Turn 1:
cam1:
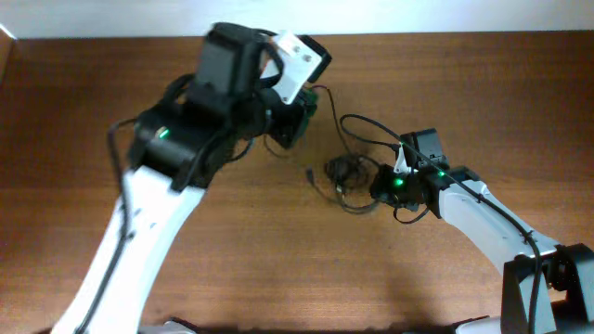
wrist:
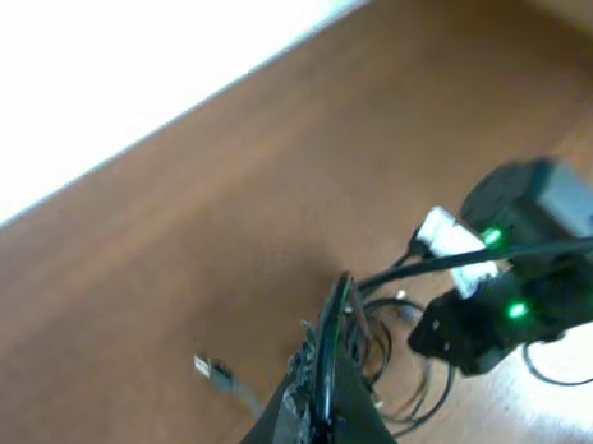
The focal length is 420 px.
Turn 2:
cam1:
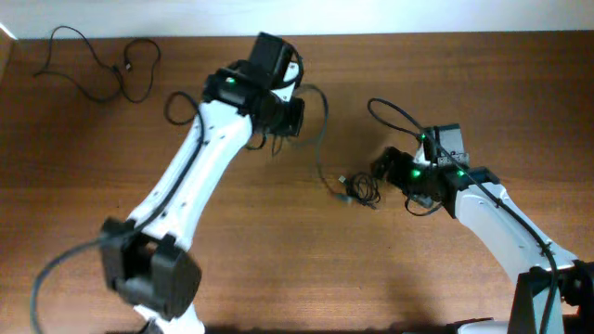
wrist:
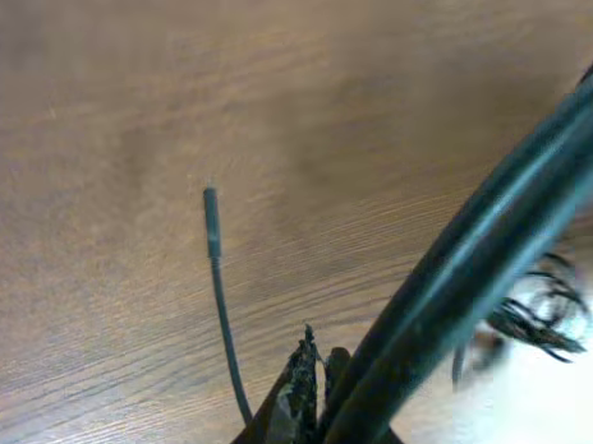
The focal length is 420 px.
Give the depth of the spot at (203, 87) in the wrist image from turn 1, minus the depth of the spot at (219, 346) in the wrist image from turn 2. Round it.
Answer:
14 inches
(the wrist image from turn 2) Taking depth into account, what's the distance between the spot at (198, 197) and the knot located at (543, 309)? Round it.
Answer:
about 10 inches
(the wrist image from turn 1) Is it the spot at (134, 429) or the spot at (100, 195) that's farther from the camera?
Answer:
the spot at (100, 195)
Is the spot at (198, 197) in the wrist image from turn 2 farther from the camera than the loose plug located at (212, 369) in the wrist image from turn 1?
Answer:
no
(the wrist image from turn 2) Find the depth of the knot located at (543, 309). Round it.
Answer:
about 11 inches
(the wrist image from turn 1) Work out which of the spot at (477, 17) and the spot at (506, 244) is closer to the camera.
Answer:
the spot at (506, 244)
